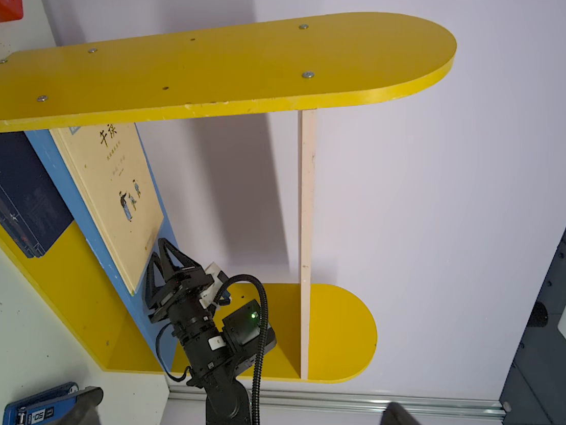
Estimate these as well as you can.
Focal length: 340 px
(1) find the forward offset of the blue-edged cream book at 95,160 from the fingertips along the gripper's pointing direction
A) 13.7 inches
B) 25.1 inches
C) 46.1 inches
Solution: A) 13.7 inches
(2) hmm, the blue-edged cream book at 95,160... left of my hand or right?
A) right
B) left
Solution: B) left
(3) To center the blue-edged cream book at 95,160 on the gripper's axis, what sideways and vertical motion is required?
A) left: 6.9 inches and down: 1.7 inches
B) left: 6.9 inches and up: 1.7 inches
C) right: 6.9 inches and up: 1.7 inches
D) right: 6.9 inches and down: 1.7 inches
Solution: A) left: 6.9 inches and down: 1.7 inches
